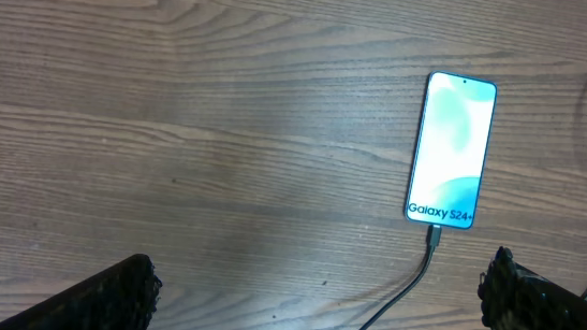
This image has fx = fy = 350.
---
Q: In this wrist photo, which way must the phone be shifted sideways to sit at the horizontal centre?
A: left
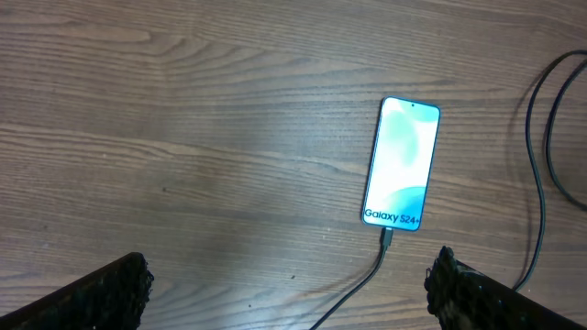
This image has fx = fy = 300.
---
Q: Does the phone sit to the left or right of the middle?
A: right
